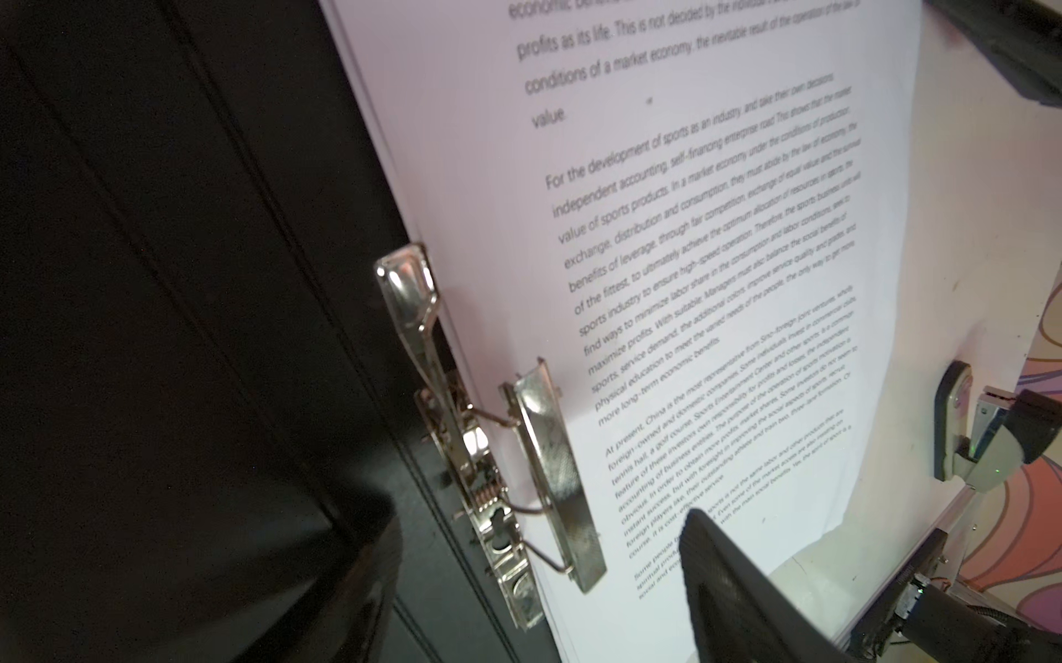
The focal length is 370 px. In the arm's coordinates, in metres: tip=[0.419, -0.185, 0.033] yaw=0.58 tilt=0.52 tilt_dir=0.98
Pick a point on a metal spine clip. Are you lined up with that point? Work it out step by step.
Metal spine clip: pixel (552, 477)
Spot straight below the gripper: (506, 506)
Error right in the image ≈ 0.007 m
Error up in the image ≈ 0.016 m
Image right, in the arm's axes = (cos(yaw), sin(yaw)) = (cos(0.58), sin(0.58)) = (0.836, 0.548)
Image up, in the arm's axes = (-sin(yaw), cos(yaw)) = (-0.548, 0.836)
Move = error right * image right + error up * image up = 0.007 * (0.836, 0.548) + 0.016 * (-0.548, 0.836) = (-0.003, 0.017) m
Target = tip + move = (0.419, -0.185) + (-0.003, 0.017) = (0.416, -0.168) m
Length of the move = sqrt((-0.003)^2 + 0.017^2) = 0.017 m
Lined up (within 0.02 m)? 0.017 < 0.02, so yes
